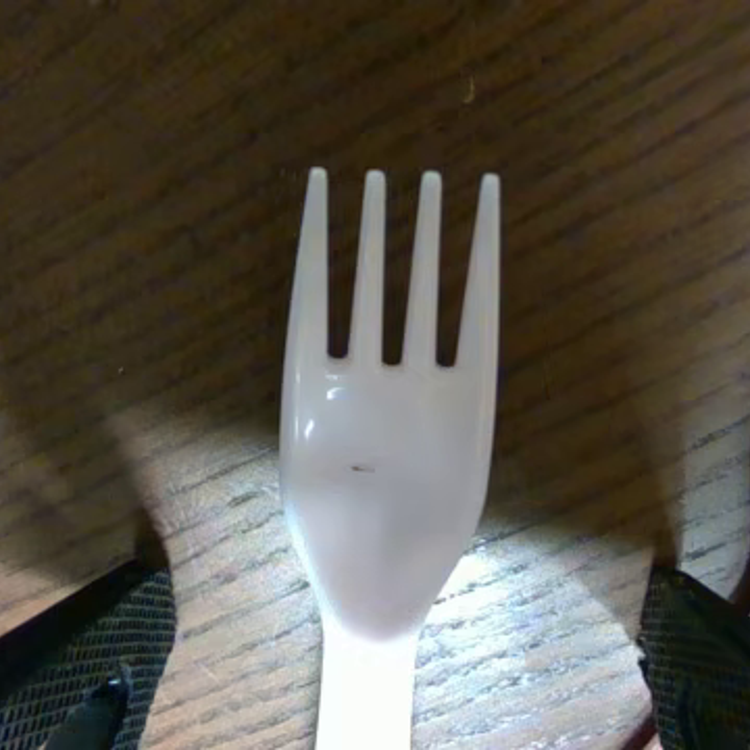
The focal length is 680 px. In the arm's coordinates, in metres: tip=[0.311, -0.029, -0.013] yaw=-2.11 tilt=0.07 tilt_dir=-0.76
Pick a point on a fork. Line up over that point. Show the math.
Fork: pixel (388, 423)
Where the gripper would land: (400, 606)
Offset right in the picture ≈ -0.002 m
Offset up in the picture ≈ 0.029 m
Picture right, in the arm's axes = (cos(yaw), sin(yaw)) = (cos(-2.11), sin(-2.11)) = (-0.513, -0.858)
Picture up, in the arm's axes = (-sin(yaw), cos(yaw)) = (0.858, -0.513)
Move = offset right × picture right + offset up × picture up = -0.002 × (-0.513, -0.858) + 0.029 × (0.858, -0.513) = (0.026, -0.013) m
New position = tip + move = (0.311, -0.029) + (0.026, -0.013) = (0.337, -0.042) m
Distance to move = √(0.026² + (-0.013)²) = 0.029 m
Lined up before the move (within 0.02 m)? 0.029 ≥ 0.02, so no
